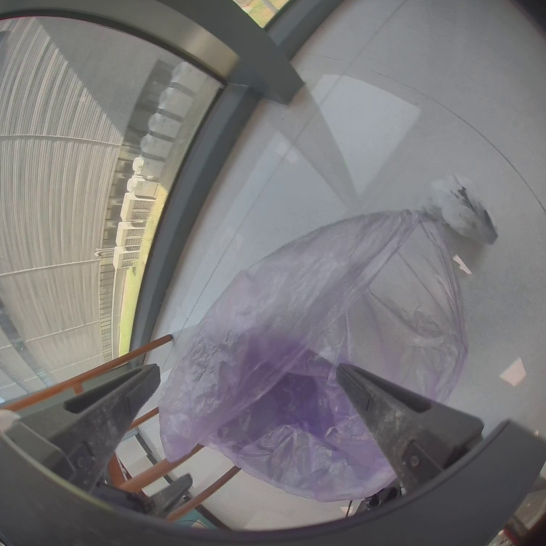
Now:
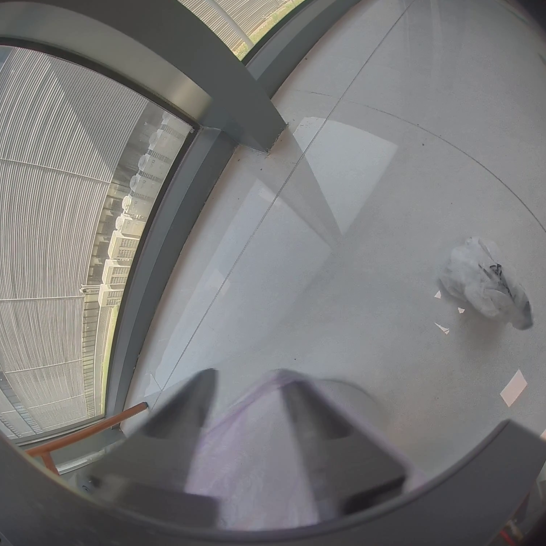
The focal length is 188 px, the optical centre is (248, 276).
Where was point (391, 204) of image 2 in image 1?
[385, 147]
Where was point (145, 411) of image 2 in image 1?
[170, 343]
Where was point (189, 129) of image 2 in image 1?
[215, 86]
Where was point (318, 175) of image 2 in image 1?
[328, 124]
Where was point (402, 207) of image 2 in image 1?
[394, 149]
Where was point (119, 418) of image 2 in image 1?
[145, 349]
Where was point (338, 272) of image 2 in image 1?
[342, 198]
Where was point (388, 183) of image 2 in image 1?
[384, 131]
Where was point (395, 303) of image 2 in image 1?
[387, 223]
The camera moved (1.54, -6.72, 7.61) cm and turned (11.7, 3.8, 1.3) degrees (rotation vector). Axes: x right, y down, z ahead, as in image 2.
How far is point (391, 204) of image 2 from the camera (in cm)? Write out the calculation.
In image 1: (385, 147)
Lens distortion: too large to triangulate
Estimated depth ≈ 19.3 cm
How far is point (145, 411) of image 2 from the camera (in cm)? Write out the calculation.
In image 1: (170, 343)
Lens distortion: too large to triangulate
Estimated depth ≈ 53.9 cm
